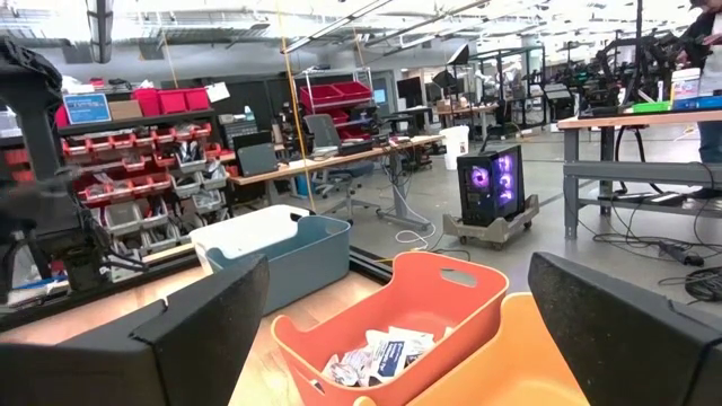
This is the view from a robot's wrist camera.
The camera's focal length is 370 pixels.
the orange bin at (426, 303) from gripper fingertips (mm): 352
